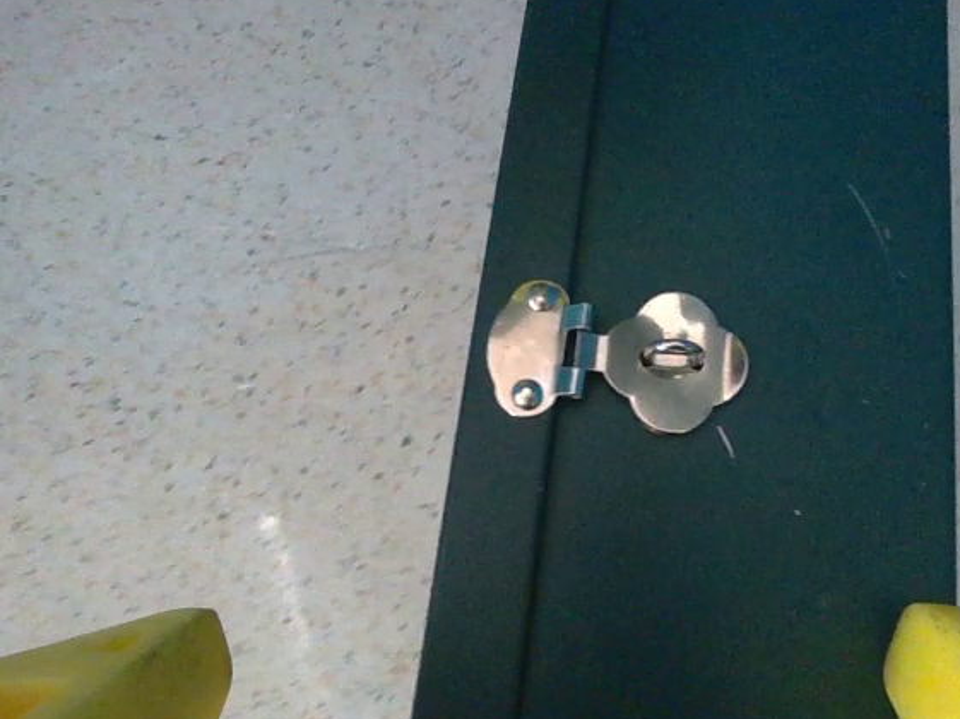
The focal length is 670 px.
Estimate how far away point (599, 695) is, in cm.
10.0
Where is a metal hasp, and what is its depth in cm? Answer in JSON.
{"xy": [668, 360], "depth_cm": 10.7}
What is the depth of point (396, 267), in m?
0.261
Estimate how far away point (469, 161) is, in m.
0.268
